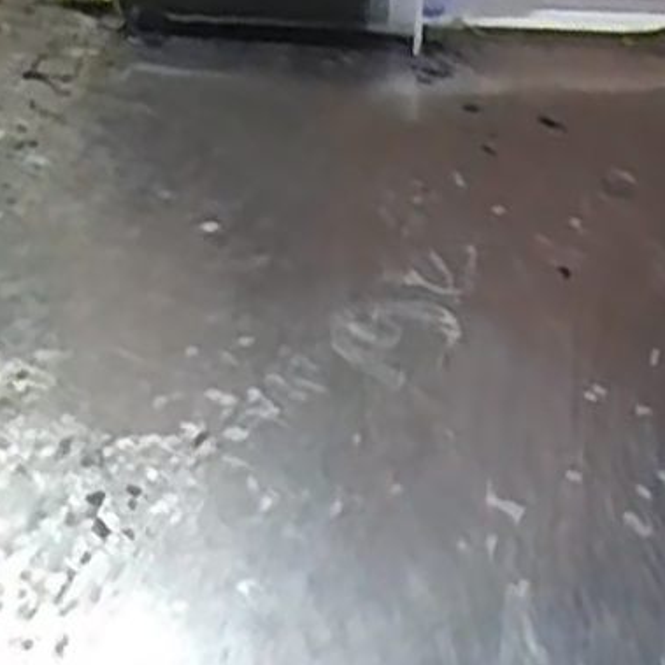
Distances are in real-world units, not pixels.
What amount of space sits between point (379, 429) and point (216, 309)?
46 millimetres

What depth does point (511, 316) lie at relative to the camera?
0.918 ft

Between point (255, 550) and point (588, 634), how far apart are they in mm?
63

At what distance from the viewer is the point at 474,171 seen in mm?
303

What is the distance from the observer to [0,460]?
0.263m

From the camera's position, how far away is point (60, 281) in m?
0.289

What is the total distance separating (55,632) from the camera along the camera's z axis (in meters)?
0.243

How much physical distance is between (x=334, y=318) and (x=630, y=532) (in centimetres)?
7.5

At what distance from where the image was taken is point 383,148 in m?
0.310

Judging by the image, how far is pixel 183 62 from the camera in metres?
0.329

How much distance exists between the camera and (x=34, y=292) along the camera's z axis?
11.33 inches

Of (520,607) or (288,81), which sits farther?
(288,81)

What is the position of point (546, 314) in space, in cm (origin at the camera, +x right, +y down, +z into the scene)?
(4.5, -0.4, 28.1)

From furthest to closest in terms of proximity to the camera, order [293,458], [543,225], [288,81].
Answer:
[288,81]
[543,225]
[293,458]

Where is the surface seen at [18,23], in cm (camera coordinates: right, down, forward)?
(-8.1, -8.0, 33.7)

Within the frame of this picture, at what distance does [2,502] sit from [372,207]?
0.340 ft

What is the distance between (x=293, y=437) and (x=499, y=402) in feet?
0.138

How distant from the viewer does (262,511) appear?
0.256 m

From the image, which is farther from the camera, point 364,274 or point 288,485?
point 364,274

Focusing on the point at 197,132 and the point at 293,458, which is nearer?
the point at 293,458

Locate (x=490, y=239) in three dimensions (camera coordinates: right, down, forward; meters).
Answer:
(0.035, -0.021, 0.291)

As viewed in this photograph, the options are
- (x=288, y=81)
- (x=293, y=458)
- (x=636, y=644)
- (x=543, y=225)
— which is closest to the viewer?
(x=636, y=644)
